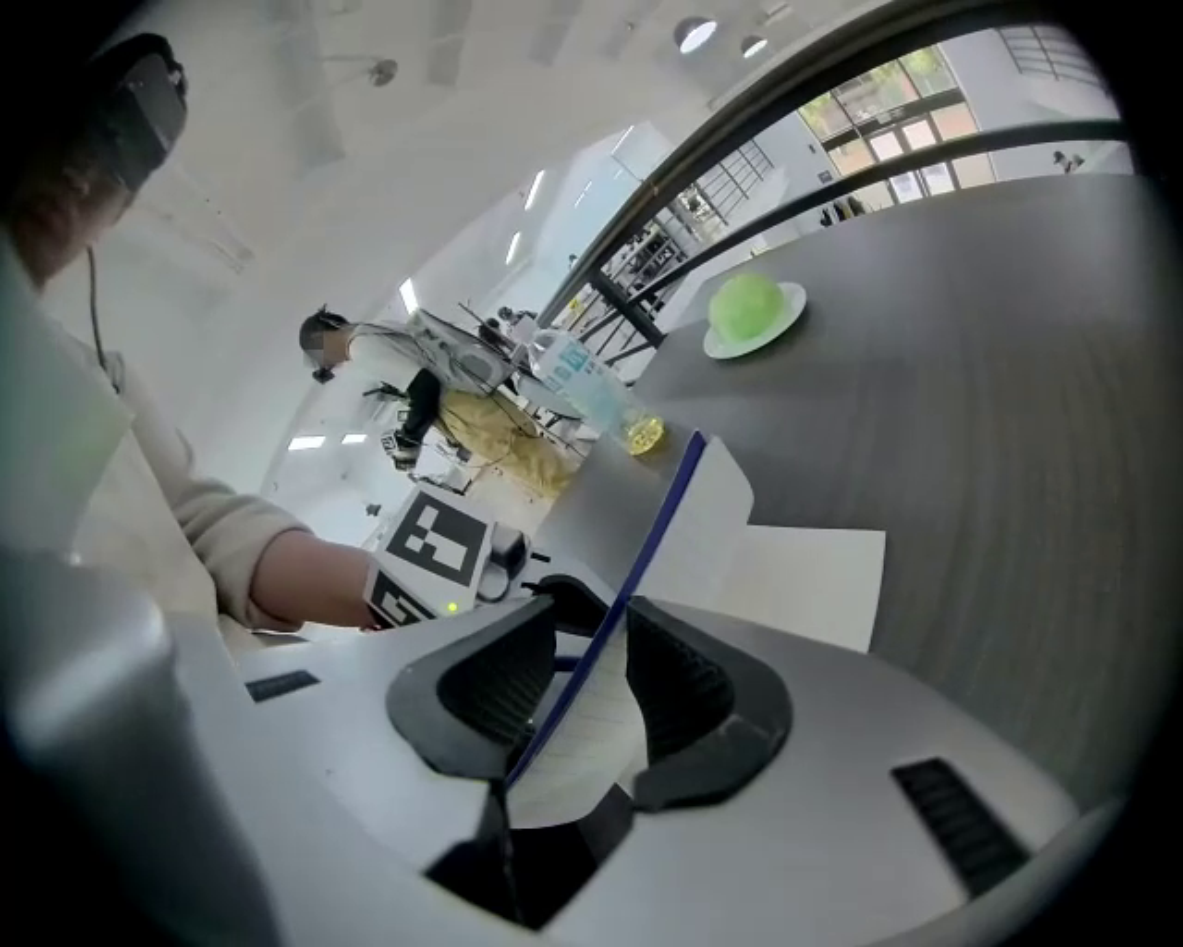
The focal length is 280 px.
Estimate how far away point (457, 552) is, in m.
0.15
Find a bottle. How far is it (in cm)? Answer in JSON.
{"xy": [568, 370], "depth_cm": 29.0}
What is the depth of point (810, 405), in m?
0.20
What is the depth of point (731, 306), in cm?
29.5
